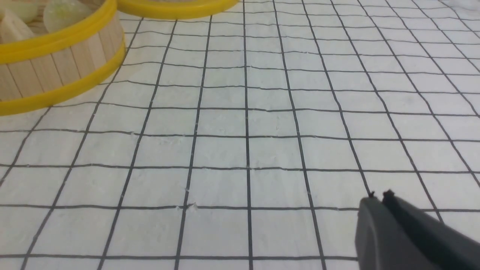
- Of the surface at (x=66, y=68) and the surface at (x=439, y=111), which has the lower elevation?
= surface at (x=439, y=111)
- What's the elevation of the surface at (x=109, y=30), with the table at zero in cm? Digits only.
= 4.4
